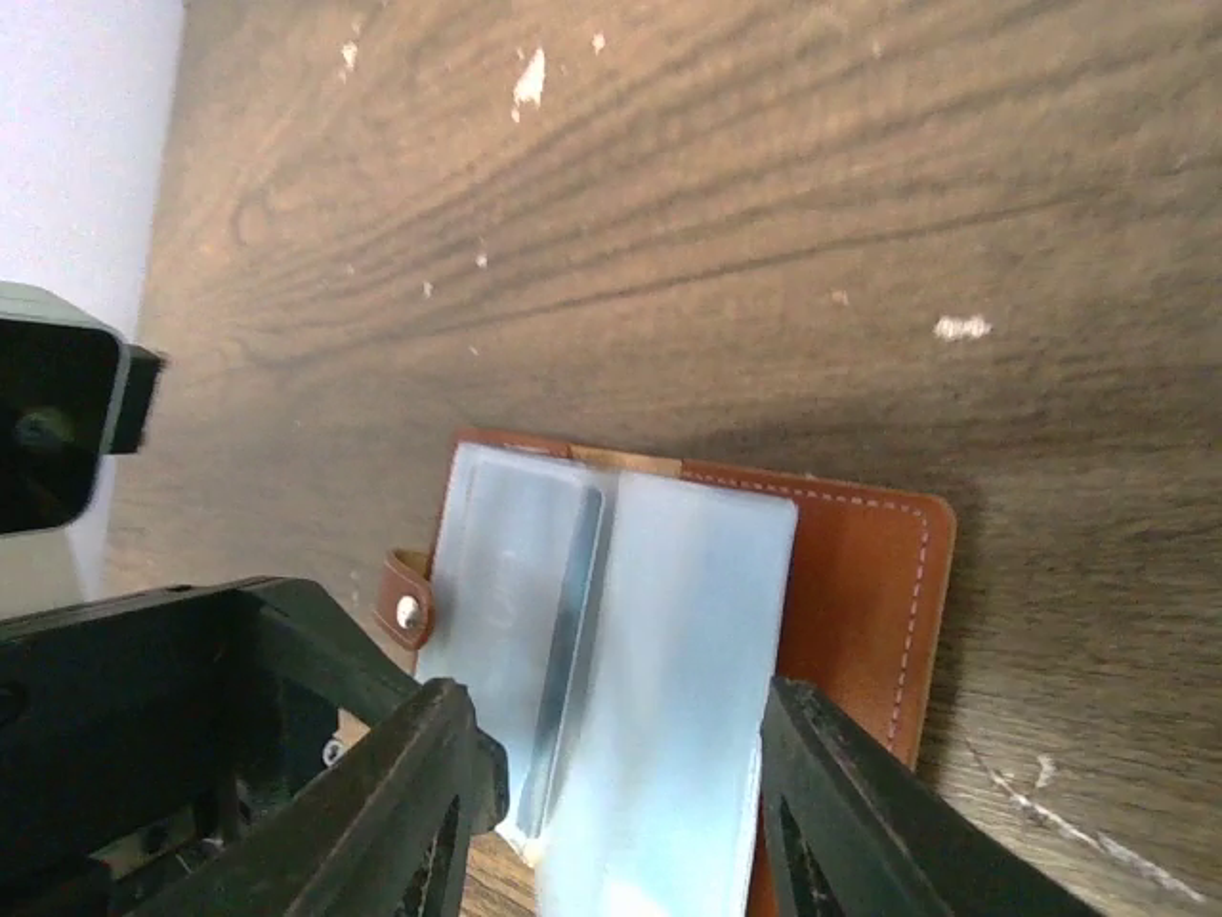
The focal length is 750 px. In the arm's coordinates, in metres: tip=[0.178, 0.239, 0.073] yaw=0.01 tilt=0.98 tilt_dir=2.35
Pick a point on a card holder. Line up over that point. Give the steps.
Card holder: pixel (869, 574)
Where the gripper would land: (859, 694)
Gap right in the image ≈ 0.008 m
Gap up in the image ≈ 0.021 m
Image right, in the arm's axes = (cos(yaw), sin(yaw)) = (cos(0.01), sin(0.01)) = (1.000, 0.010)
Image up, in the arm's axes = (-sin(yaw), cos(yaw)) = (-0.010, 1.000)
Move = gap right × image right + gap up × image up = 0.008 × (1.000, 0.010) + 0.021 × (-0.010, 1.000) = (0.008, 0.021) m
New position = tip + move = (0.178, 0.239) + (0.008, 0.021) = (0.186, 0.260) m
Length of the move = √(0.008² + 0.021²) = 0.022 m
Already lined up (within 0.02 m)? 0.022 ≥ 0.02, so no
